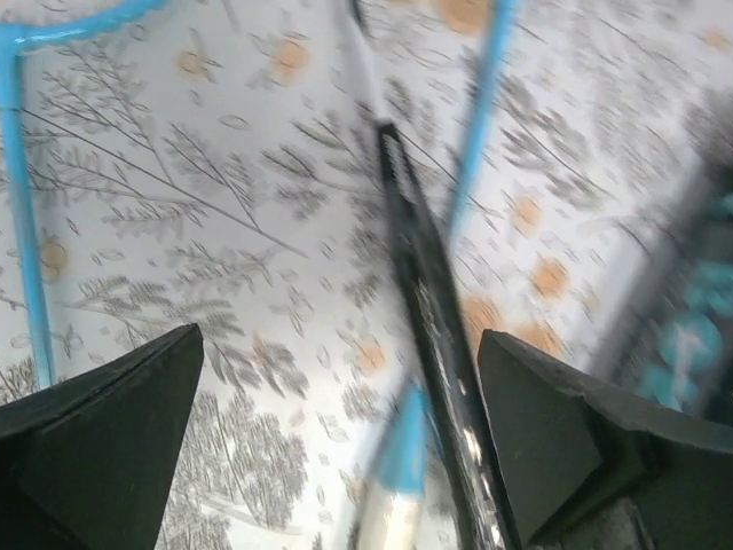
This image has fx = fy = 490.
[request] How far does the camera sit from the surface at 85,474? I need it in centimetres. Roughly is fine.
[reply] The surface at 85,474 sits about 8 cm away.
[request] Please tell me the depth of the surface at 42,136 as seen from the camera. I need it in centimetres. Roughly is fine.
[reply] 19 cm, roughly.
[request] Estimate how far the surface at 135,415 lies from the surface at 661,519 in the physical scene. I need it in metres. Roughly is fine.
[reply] Estimated: 0.10 m.
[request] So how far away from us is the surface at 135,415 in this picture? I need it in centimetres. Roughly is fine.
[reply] 10 cm from the camera.
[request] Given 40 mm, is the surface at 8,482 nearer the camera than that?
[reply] No.
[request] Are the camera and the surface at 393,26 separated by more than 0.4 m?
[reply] No.
